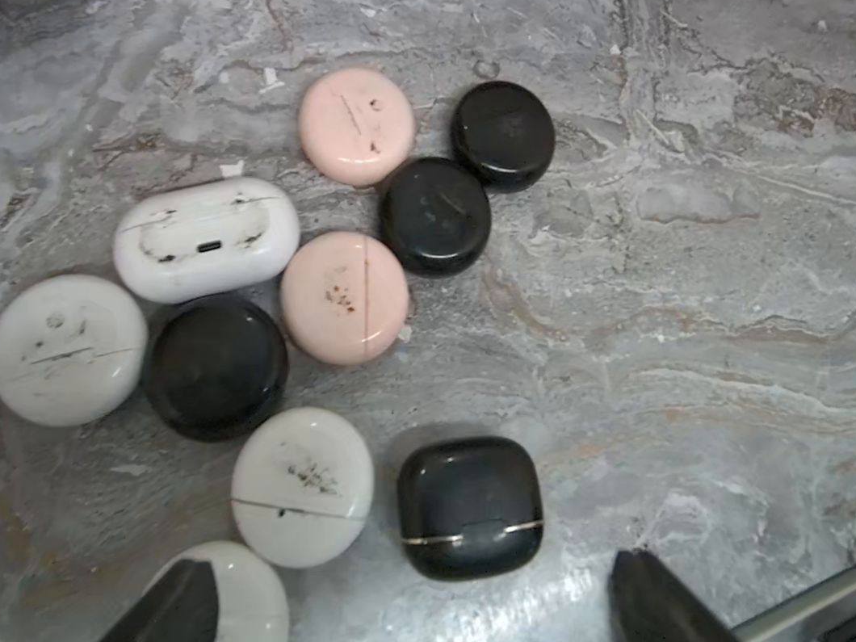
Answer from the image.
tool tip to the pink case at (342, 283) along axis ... 11.6cm
